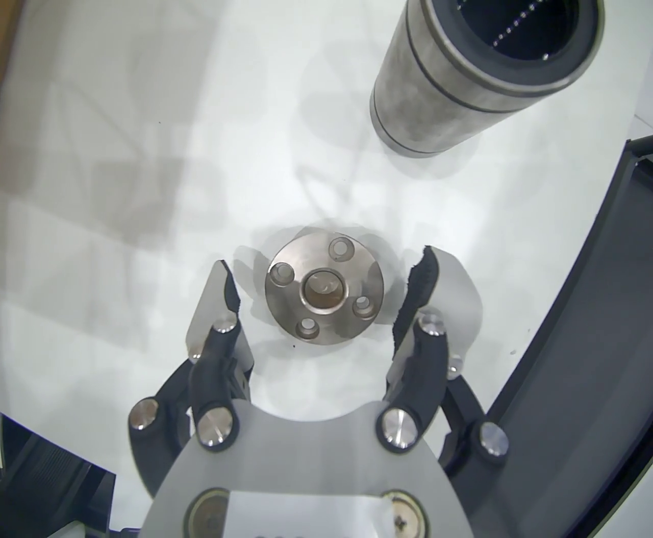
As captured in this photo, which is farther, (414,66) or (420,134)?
(420,134)

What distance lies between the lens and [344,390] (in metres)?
0.147

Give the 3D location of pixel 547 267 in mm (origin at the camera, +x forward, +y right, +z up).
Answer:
(128, 127, -3)

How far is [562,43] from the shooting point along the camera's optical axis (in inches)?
2.09

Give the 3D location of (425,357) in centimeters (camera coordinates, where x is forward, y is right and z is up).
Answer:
(7.3, 3.2, -2.9)

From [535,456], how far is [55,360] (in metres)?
0.647

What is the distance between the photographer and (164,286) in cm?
14.0

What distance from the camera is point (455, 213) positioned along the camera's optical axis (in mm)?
124

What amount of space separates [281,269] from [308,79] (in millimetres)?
94

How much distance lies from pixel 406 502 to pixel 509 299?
12.7cm

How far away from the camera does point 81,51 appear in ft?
0.384

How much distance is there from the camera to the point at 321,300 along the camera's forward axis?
0.113m

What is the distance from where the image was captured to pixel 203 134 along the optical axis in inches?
4.84

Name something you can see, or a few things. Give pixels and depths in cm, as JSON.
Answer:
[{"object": "table", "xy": [126, 153], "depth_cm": 12.7}, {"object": "round flange", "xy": [323, 292], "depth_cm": 11.3}, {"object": "cylinder", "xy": [450, 81], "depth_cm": 6.1}]

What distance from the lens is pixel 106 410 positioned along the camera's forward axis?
159 mm

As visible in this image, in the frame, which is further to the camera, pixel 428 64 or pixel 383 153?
pixel 383 153

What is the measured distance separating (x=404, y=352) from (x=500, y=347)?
100 millimetres

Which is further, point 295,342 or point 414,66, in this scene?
point 295,342
